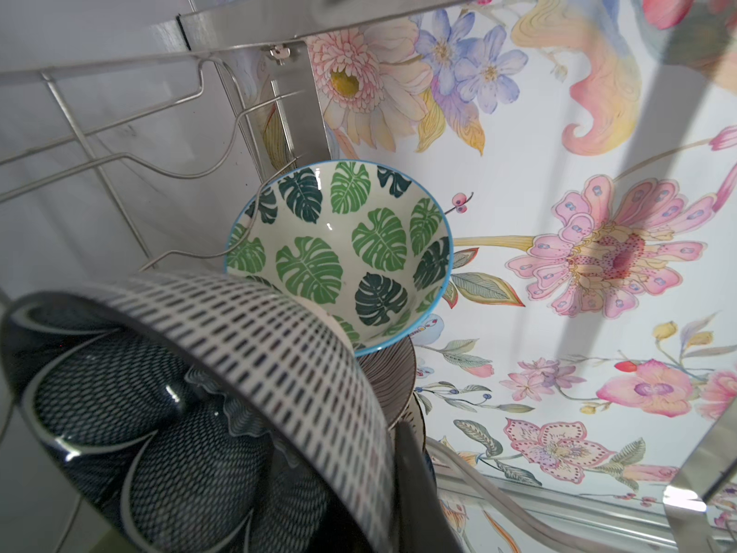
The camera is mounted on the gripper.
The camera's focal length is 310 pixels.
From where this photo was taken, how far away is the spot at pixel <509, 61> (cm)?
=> approx. 20.6 cm
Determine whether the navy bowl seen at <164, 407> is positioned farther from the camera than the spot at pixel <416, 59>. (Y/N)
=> N
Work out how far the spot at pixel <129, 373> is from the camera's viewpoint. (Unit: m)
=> approx. 0.109 m
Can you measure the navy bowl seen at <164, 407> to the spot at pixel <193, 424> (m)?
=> approx. 0.013 m
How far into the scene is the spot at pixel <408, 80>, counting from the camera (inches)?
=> approx. 9.0 in
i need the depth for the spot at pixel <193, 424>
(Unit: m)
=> approx. 0.129 m
